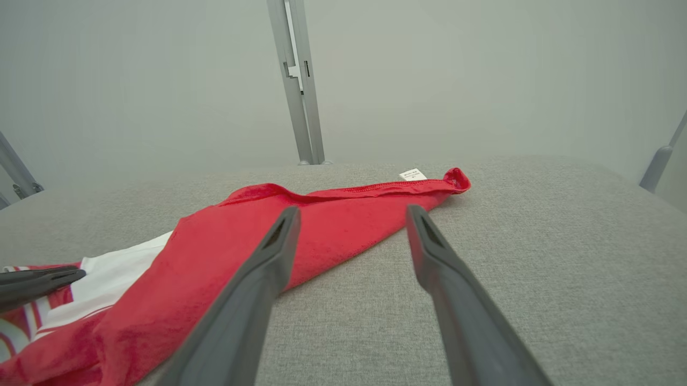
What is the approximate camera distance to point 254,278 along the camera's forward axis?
0.08m

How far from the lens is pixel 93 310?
197 mm

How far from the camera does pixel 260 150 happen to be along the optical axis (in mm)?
764

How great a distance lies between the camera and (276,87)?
670 mm

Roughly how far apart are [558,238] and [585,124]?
0.61 metres

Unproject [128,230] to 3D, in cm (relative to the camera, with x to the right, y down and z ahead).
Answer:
(-26.0, 4.6, 31.5)

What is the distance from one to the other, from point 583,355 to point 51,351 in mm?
340

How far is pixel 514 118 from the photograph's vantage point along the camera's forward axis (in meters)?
0.66

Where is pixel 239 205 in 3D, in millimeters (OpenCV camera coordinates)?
(-112, 14, 286)

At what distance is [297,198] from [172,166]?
2.323 ft

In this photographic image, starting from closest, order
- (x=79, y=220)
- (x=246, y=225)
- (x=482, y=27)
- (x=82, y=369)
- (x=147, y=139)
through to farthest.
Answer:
(x=82, y=369) < (x=246, y=225) < (x=79, y=220) < (x=482, y=27) < (x=147, y=139)

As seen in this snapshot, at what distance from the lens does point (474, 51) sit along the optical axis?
1.934 ft

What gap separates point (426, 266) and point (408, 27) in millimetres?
636

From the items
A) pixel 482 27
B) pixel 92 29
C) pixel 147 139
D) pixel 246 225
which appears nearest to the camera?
pixel 246 225

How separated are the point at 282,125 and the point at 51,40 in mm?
634

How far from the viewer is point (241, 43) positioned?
622 mm

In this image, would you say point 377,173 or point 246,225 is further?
point 377,173

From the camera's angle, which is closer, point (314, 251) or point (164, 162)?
point (314, 251)

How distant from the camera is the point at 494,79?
24.23 inches

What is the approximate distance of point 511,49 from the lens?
0.58m

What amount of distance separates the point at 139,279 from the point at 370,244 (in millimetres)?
192

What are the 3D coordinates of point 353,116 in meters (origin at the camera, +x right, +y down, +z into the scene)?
(0.027, -0.195, 0.685)
